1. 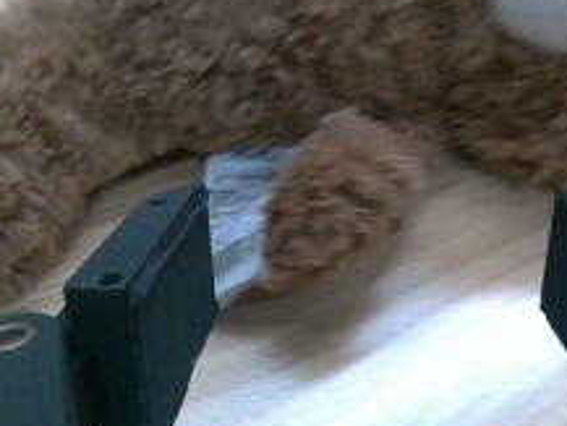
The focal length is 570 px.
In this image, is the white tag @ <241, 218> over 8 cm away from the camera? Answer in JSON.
{"answer": true}
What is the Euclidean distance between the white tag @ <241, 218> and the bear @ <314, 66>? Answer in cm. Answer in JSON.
{"answer_cm": 5.8}
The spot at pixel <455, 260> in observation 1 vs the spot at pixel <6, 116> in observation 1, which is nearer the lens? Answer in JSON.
{"answer": "spot at pixel <6, 116> in observation 1"}
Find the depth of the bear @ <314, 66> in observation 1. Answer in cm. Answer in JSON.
{"answer_cm": 18.7}
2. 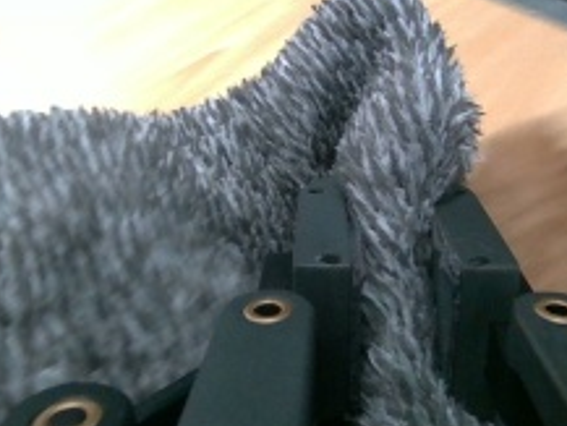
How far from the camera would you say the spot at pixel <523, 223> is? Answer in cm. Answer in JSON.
{"answer_cm": 25.2}
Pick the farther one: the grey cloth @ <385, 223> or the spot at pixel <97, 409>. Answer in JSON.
{"answer": "grey cloth @ <385, 223>"}
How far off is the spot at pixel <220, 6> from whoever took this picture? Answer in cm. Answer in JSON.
{"answer_cm": 37.9}
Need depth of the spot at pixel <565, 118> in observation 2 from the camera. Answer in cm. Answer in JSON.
{"answer_cm": 29.3}
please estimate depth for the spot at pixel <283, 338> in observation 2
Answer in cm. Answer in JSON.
{"answer_cm": 7.0}
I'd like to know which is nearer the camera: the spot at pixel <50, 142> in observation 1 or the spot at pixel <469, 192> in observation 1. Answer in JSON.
{"answer": "spot at pixel <50, 142> in observation 1"}
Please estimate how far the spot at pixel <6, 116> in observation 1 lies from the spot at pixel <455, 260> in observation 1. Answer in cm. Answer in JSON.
{"answer_cm": 15.3}
